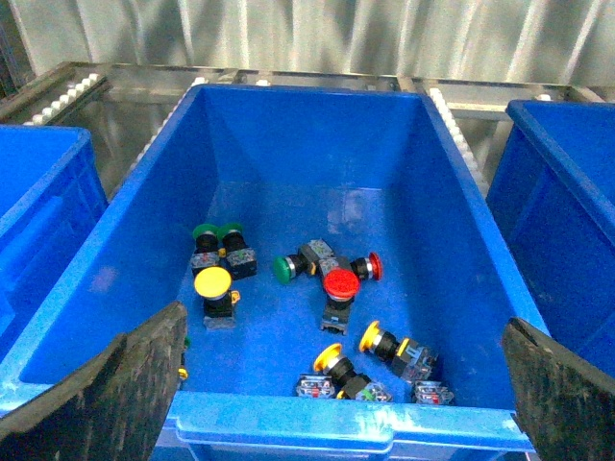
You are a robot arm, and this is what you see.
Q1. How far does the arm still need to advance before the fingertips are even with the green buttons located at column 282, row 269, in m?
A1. 0.338

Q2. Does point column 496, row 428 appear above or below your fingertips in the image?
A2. below

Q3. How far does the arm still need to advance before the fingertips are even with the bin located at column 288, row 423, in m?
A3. 0.055

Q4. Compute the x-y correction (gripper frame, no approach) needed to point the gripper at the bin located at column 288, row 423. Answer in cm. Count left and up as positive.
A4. [1.9, -12.7]

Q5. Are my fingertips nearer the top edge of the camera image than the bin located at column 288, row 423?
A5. yes

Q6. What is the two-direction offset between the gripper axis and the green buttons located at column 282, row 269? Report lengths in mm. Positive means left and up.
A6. [41, -219]

